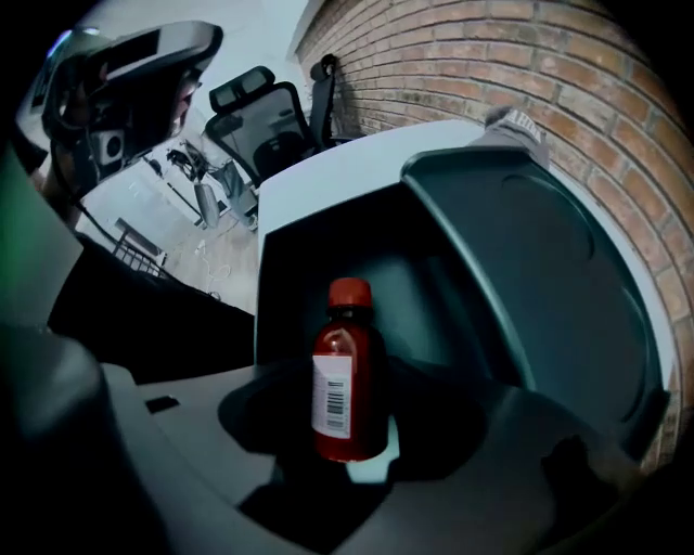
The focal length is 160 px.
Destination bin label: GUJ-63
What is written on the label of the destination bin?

The label is GUJ-63.

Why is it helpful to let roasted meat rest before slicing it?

Resting helps the meat keep more of its juices when it is cut.

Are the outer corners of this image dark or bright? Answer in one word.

Dark

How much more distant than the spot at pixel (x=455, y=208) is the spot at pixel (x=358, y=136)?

By about 21.1 inches.

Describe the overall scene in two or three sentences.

A wide-angle view looks past a gripper holding a small red bottle with a white barcode label, in front of a dark open container on a white table. A brick wall runs along the right side. Mesh-backed office chairs and other equipment can be seen in the background.

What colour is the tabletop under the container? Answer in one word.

White

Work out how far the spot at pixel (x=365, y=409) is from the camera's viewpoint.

The camera is 3.1 inches from the spot at pixel (x=365, y=409).

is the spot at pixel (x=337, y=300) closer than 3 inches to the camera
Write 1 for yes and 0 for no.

0

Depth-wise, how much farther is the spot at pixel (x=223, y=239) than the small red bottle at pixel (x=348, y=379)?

The spot at pixel (x=223, y=239) is farther by 65.9 inches.

